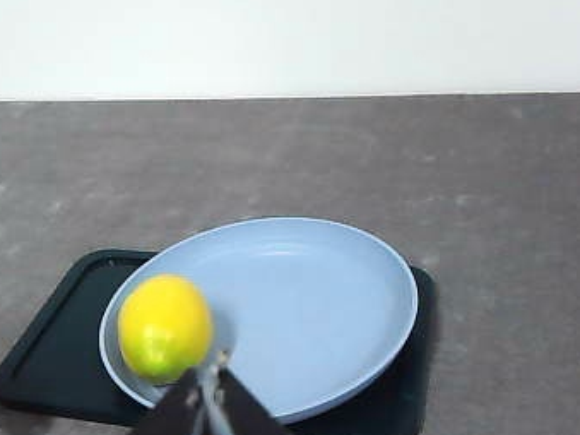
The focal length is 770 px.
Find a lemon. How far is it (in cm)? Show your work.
Position in the image: (165, 319)
Opposite edges: (123, 357), (204, 298)
Size in the image = √((204 − 123)² + (357 − 298)²) = 100 px
Actual size ≈ 5.9 cm
Depth = focal length × actual size / size in the image = 770 × 5.9 / 100 = 45.4 cm
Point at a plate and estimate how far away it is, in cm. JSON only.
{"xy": [313, 300], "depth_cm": 50.4}
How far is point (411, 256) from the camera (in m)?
0.550
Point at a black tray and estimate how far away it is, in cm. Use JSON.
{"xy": [50, 374], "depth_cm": 49.4}
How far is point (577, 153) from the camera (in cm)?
62.8
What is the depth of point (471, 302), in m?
0.500
